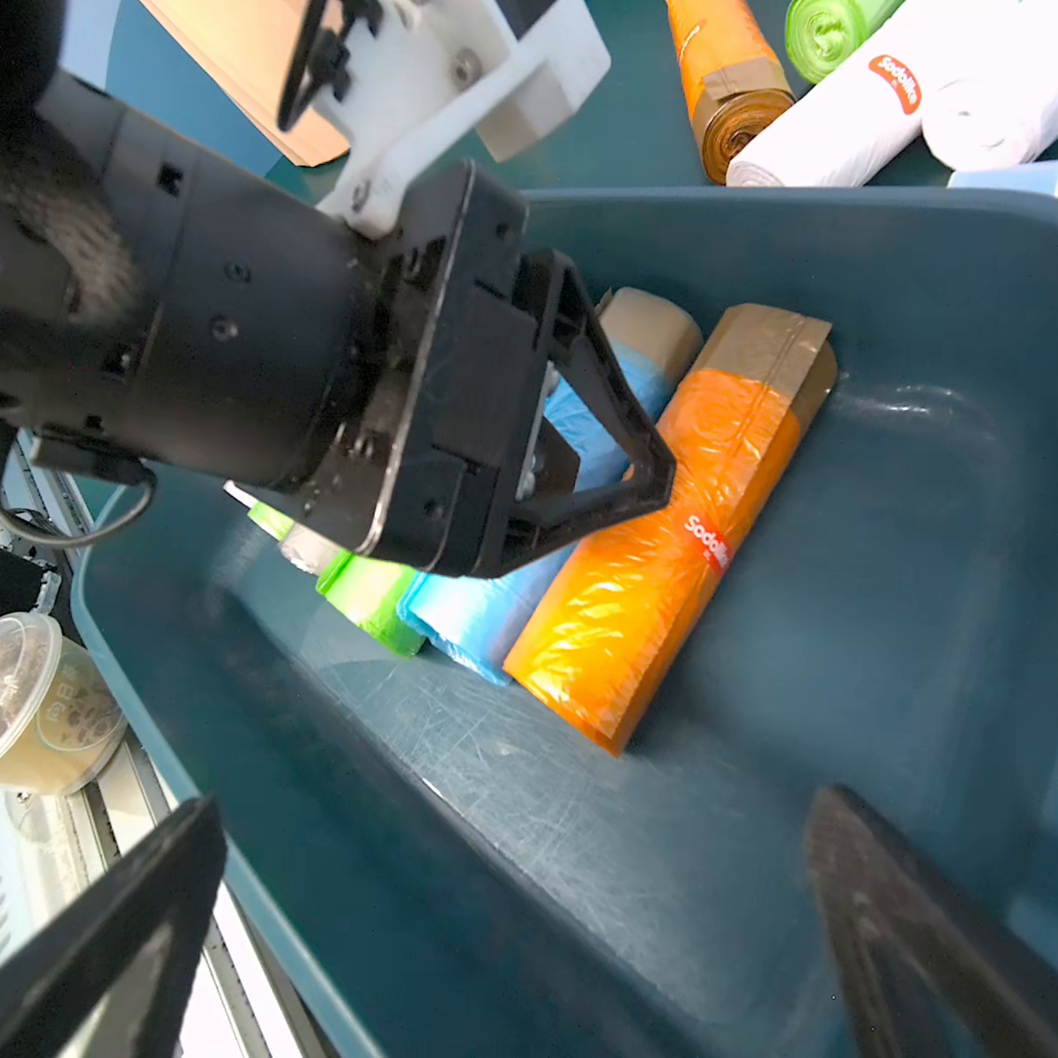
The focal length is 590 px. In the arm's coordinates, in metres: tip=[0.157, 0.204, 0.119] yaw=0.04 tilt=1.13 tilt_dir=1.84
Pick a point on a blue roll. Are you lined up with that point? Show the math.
Blue roll: pixel (469, 614)
Spot straight below the gripper: (670, 899)
Gap right in the image ≈ -0.045 m
Gap up in the image ≈ 0.075 m
Image right, in the arm's axes = (cos(yaw), sin(yaw)) = (cos(0.04), sin(0.04)) = (0.999, 0.040)
Image up, in the arm's axes = (-sin(yaw), cos(yaw)) = (-0.040, 0.999)
Move = gap right * image right + gap up * image up = -0.045 * (0.999, 0.040) + 0.075 * (-0.040, 0.999) = (-0.048, 0.073) m
New position = tip + move = (0.157, 0.204) + (-0.048, 0.073) = (0.109, 0.277) m
Length of the move = sqrt((-0.048)^2 + 0.073^2) = 0.087 m
Lined up (within 0.02 m)? 0.087 >= 0.02, so no
